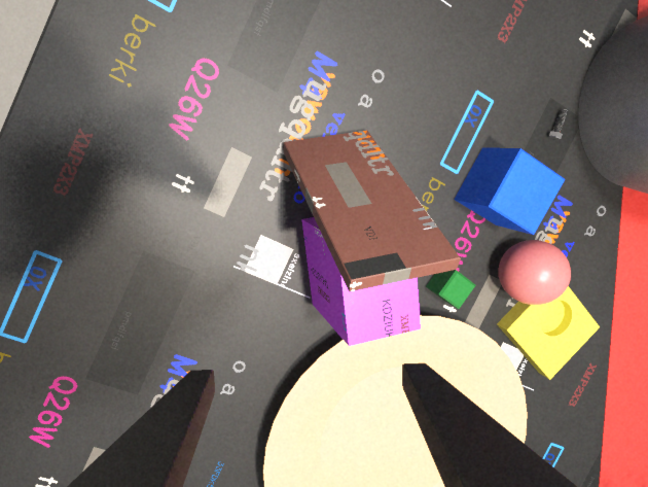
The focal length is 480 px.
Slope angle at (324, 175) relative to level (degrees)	58
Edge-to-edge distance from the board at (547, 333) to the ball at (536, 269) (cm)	0.7
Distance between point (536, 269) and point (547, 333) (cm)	8.3
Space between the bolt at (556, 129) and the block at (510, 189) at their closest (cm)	3.1
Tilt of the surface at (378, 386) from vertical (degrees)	90
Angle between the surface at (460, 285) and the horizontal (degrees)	0
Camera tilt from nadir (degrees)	21
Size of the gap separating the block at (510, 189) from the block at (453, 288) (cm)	4.2
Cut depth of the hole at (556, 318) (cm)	0.7
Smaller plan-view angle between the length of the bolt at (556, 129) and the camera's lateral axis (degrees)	71
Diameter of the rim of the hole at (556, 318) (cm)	2.8
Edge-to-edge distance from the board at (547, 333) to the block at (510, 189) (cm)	6.1
